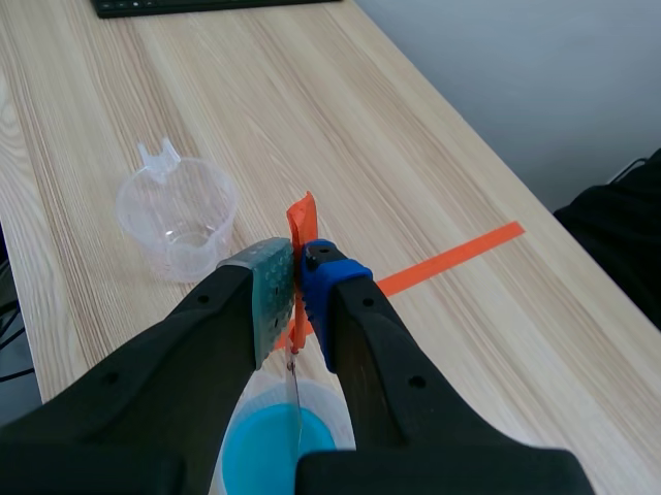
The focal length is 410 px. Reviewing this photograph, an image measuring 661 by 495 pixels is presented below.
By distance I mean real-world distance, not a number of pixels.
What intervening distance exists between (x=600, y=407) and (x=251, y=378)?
0.353 metres

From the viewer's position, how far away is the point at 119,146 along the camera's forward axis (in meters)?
0.449

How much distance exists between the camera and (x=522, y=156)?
1.015m

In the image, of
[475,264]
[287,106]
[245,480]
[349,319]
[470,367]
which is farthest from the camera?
[287,106]

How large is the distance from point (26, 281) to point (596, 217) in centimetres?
84.8

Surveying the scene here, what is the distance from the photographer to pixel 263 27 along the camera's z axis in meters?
0.633

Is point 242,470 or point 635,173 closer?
point 242,470

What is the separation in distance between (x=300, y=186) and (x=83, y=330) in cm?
26.2

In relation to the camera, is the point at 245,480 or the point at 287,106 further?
the point at 287,106

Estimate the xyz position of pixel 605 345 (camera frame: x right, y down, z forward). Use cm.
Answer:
(30.5, 11.4, 45.2)

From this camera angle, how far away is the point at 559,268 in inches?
19.62

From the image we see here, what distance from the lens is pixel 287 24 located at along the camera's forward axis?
65.4cm

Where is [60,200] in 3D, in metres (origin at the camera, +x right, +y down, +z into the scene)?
(-0.275, -0.045, 0.398)

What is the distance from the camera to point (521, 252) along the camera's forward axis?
49.9 cm

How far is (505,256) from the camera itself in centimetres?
48.8

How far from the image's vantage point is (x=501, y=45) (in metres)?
0.817

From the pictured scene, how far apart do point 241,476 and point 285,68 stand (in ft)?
1.713
